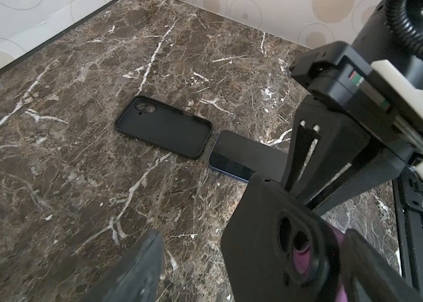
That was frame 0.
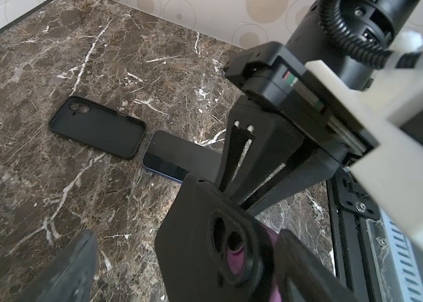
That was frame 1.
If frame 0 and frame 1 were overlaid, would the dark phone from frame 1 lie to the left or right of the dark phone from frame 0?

Left.

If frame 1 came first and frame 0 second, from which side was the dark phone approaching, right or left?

Left.

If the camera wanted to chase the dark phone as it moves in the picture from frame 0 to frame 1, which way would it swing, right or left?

Left.

